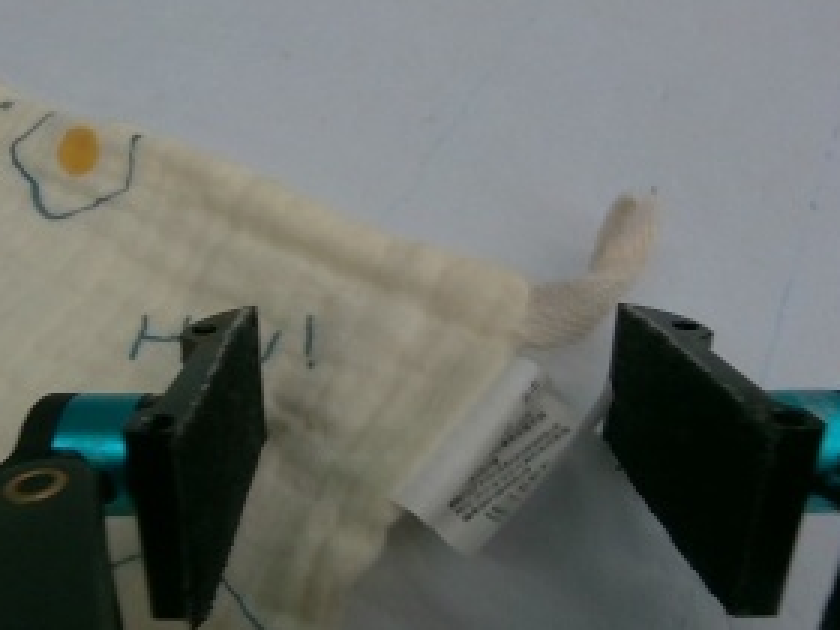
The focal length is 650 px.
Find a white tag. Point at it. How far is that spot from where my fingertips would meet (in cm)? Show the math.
Where the fingertips would meet: at (420, 367), depth: about 11.2 cm
White tag: at (478, 478), depth: about 9.8 cm
Ahead = object depth - fingertip depth = 9.8 - 11.2 = -1.4 cm
Right of the fingertips: about 0.8 cm
Down from the fingertips: about 1.6 cm
Distance = sqrt(ahead^2 + right^2 + down^2) = sqrt((-1.4)^2 + 0.8^2 + 1.6^2) = 2.3 cm
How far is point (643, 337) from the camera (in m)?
0.083
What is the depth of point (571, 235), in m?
0.125
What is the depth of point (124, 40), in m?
0.155
